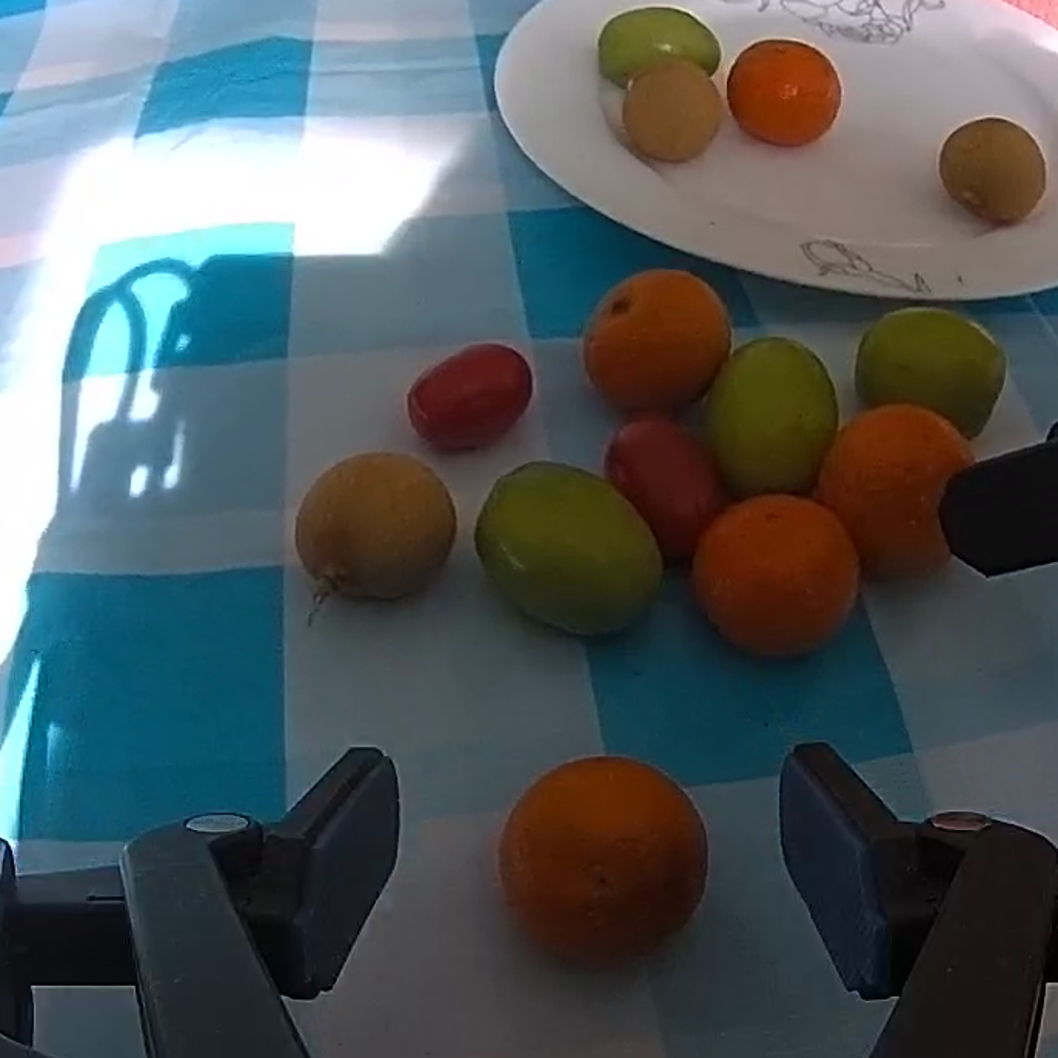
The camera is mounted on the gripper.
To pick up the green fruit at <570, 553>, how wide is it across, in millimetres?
35 millimetres
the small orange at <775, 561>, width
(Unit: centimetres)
3.0 centimetres
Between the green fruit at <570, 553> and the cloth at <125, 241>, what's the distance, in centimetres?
17.2 centimetres
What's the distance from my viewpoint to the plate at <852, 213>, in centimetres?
30.0 centimetres
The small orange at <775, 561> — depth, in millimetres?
200 millimetres
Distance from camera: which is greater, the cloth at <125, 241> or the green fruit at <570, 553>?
the cloth
